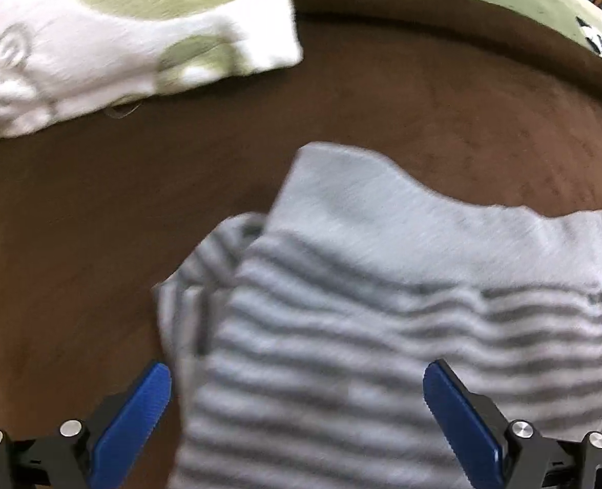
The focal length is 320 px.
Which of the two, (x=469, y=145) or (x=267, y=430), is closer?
(x=267, y=430)

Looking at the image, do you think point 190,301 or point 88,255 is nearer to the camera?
point 190,301

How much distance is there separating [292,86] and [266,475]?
34.3 centimetres

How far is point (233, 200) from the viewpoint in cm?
25.8

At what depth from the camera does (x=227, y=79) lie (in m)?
0.31

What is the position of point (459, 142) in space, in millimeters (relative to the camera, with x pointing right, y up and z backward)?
(163, 109, -282)

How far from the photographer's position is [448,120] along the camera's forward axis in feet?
0.96

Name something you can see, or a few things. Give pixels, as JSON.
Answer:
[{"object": "striped garment", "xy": [394, 371]}]

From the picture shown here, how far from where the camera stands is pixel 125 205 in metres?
0.26

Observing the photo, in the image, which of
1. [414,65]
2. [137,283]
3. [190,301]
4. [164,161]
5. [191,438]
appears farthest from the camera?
[414,65]

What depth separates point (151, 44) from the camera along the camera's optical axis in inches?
9.63

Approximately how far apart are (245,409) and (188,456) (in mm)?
49

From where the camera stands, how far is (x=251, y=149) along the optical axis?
27.7cm

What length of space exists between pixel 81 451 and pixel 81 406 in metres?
0.21

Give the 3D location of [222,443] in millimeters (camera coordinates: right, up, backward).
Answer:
(-45, -114, -150)

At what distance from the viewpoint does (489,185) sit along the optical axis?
0.866 ft

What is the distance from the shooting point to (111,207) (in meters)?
0.26

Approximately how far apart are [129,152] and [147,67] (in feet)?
0.31
